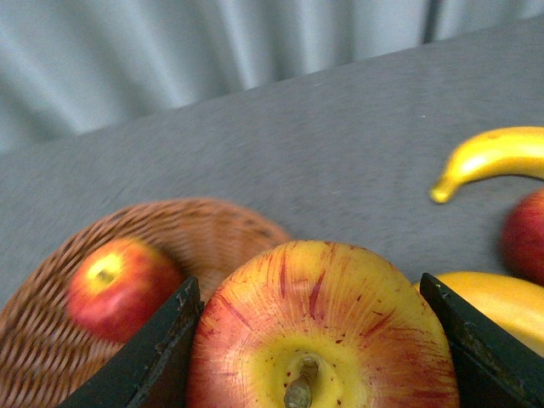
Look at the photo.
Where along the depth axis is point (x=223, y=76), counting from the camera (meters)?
Approx. 0.465 meters
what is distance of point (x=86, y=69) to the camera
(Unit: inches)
Approx. 16.1 inches
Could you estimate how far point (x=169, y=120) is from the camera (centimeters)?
Approx. 45.3 centimeters
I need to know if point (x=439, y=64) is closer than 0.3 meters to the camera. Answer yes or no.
No
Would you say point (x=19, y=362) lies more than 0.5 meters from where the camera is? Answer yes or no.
No
